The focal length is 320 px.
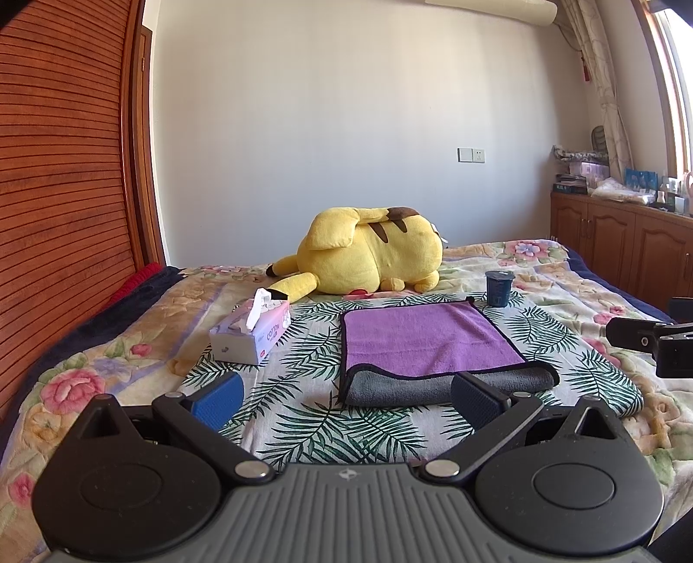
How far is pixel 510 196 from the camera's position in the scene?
67.92 inches

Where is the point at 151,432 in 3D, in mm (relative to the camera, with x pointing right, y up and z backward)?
(-63, -42, -82)

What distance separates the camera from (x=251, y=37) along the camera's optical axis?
4.471 ft

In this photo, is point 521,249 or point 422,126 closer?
point 521,249

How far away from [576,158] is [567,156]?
0.080 metres

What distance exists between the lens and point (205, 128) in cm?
155.7

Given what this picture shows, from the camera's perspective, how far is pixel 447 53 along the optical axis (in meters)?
1.425

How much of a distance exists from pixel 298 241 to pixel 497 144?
1330mm

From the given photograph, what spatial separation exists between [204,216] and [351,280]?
1380 millimetres

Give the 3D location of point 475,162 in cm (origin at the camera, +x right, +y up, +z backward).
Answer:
(73.4, 80.6, -166.2)

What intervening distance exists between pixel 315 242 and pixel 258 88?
4.484 feet

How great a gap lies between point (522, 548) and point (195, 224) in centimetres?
204.9

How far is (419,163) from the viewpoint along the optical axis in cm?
167.2

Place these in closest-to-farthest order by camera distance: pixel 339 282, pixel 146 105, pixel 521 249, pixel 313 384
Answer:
pixel 313 384 < pixel 339 282 < pixel 521 249 < pixel 146 105

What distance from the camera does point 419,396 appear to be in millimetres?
371

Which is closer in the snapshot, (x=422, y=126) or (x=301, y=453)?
(x=301, y=453)

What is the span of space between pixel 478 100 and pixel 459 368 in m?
1.785

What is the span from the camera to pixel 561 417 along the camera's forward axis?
78mm

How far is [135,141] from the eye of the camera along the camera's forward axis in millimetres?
735

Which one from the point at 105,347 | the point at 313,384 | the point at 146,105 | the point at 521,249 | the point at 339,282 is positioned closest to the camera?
the point at 313,384

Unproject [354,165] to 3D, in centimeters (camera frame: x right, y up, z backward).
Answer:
(2.6, 74.5, -167.4)

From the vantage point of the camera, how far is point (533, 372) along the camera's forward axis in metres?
0.374

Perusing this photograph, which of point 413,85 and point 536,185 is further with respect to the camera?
point 536,185
